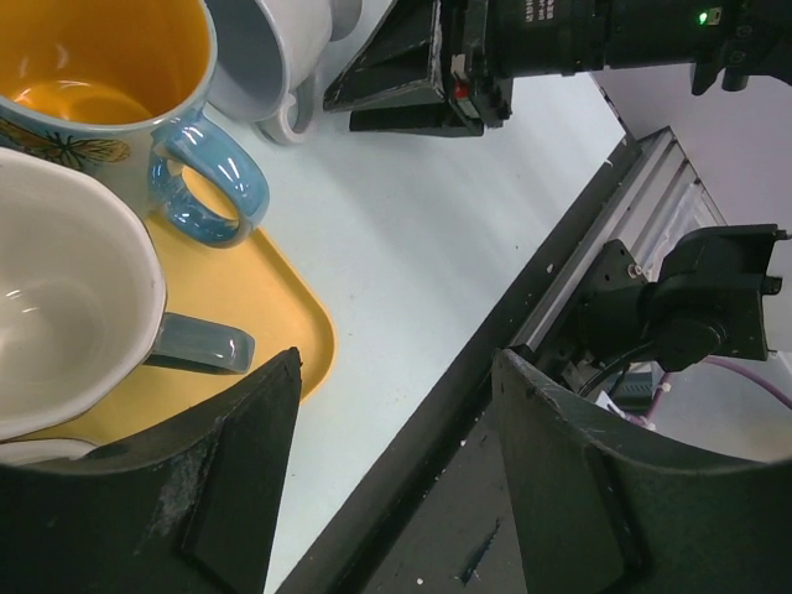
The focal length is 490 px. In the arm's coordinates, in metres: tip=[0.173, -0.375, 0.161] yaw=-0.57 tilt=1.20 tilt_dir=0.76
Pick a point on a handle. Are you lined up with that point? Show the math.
Handle: pixel (196, 145)
Going straight down, the gripper lands at: (259, 389)
Error right in the image: about -0.058 m
Error up in the image: about 0.079 m
Image right, in the arm's axes = (cos(yaw), sin(yaw)) = (cos(-0.57), sin(-0.57)) = (0.842, -0.540)
Image up, in the arm's axes = (-sin(yaw), cos(yaw)) = (0.540, 0.842)
Move = error right * image right + error up * image up = -0.058 * (0.842, -0.540) + 0.079 * (0.540, 0.842) = (-0.006, 0.098) m
Goal = tip + move = (0.173, -0.375) + (-0.006, 0.098) = (0.167, -0.277) m
Length of the move = sqrt((-0.006)^2 + 0.098^2) = 0.098 m
Lined up (within 0.02 m)? 0.098 >= 0.02, so no
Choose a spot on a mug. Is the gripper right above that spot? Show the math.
Mug: pixel (105, 79)
Going straight down, the gripper lands at: (259, 389)
Error right in the image: about -0.095 m
Error up in the image: about 0.148 m
Image right, in the arm's axes = (cos(yaw), sin(yaw)) = (cos(-0.57), sin(-0.57)) = (0.842, -0.540)
Image up, in the arm's axes = (-sin(yaw), cos(yaw)) = (0.540, 0.842)
Move = error right * image right + error up * image up = -0.095 * (0.842, -0.540) + 0.148 * (0.540, 0.842) = (0.000, 0.176) m
Goal = tip + move = (0.173, -0.375) + (0.000, 0.176) = (0.173, -0.199) m
Length of the move = sqrt(0.000^2 + 0.176^2) = 0.176 m
Lined up (within 0.02 m)? 0.176 >= 0.02, so no
